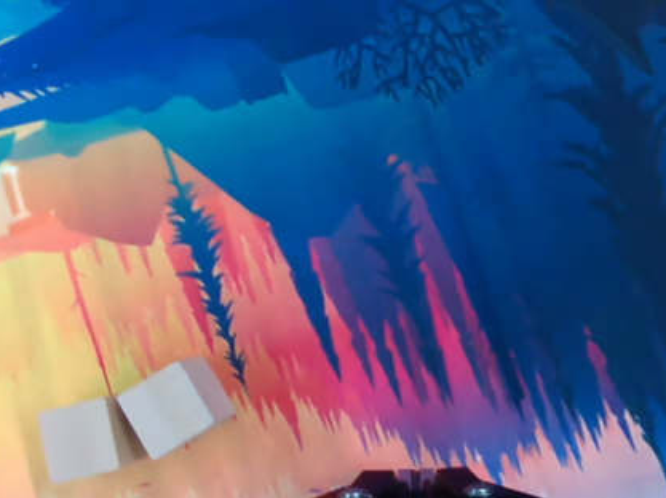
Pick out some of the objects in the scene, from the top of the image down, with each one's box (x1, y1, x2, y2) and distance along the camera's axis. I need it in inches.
white cube: [118, 358, 235, 460], 11.6 in
white cube: [38, 397, 145, 484], 11.7 in

